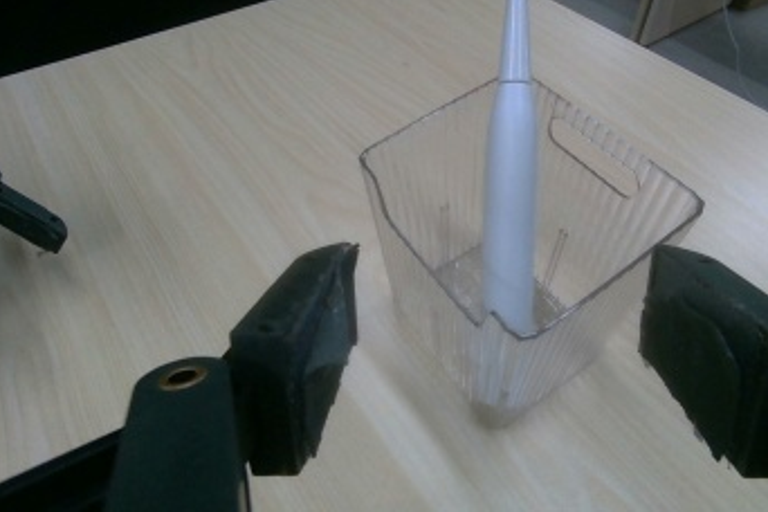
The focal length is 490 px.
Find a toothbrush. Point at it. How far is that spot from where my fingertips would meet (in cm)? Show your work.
Where the fingertips would meet: at (493, 270), depth ≈ 11.2 cm
Toothbrush: at (510, 160), depth ≈ 19.5 cm
Forward = object depth - fingertip depth = 19.5 - 11.2 = 8.3 cm
Right of the fingertips ≈ 1.3 cm
Down from the fingertips ≈ -3.9 cm
Distance = √(forward² + right² + down²) = √(8.3² + 1.3² + (-3.9)²) = 9.3 cm
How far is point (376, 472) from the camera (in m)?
0.226
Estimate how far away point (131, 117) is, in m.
0.382
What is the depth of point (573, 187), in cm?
23.2
